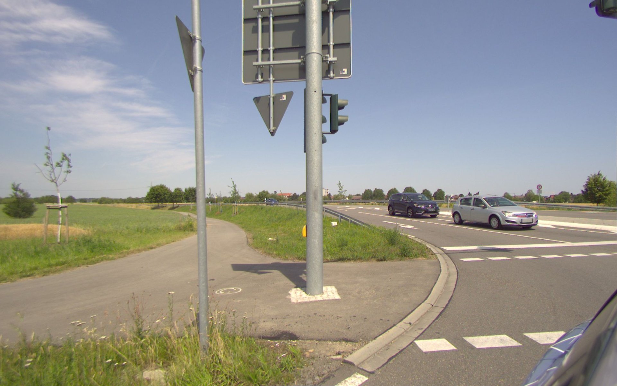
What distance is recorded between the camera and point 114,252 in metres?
10.7

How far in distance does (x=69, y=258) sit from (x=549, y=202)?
104 feet

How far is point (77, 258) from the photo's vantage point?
9.59 m

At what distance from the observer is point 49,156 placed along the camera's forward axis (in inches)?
539

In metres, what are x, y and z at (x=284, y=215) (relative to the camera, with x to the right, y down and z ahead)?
(-1.85, 2.40, 29.81)

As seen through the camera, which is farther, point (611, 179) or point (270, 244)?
point (611, 179)

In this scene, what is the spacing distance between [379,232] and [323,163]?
7.77 meters

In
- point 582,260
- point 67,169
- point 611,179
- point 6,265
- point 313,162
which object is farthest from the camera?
point 611,179

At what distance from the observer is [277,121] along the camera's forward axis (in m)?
5.70

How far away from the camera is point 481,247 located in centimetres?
913

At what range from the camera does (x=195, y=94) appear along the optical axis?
111 inches

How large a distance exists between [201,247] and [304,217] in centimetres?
1296

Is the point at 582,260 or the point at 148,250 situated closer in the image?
the point at 582,260

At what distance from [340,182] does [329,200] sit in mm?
6872

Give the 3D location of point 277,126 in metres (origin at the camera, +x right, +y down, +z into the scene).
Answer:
(-0.48, -1.08, 5.70)

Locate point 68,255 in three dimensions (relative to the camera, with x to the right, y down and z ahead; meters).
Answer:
(-6.96, 1.87, 9.41)

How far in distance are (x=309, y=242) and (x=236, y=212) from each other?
46090mm

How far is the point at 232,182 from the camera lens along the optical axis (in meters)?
55.9

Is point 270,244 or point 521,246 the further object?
point 270,244

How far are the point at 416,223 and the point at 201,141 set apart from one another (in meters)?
16.4

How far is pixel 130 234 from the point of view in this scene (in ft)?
65.4

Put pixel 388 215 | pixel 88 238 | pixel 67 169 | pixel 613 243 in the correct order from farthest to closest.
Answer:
pixel 388 215 > pixel 67 169 > pixel 88 238 > pixel 613 243

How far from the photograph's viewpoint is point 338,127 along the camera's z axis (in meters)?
5.23
